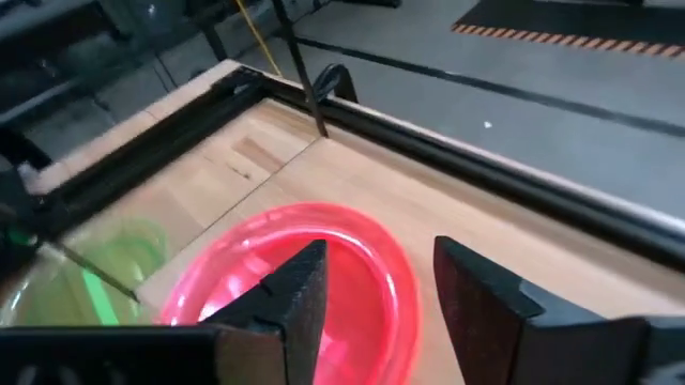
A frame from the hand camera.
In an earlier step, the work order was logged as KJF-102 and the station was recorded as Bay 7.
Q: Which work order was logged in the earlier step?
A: The work order logged in the earlier step was KJF-102.
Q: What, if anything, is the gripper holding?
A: The gripper does not appear to be holding anything, as its jaws are apart with no object clasped between them.
Q: How much distance lies between the green plate at pixel [80, 272] and point [432, 309], point to point?
A: Around 0.334 m.
Q: In the actual world, point [219, 75] is how far from point [426, 183]?
A: Roughly 0.426 m.
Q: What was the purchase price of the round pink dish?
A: The price of the dish cannot be determined from the photo.
Q: what depth is point [228, 22] at
A: That's 2.923 m.
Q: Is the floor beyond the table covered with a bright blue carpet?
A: No, it is not.
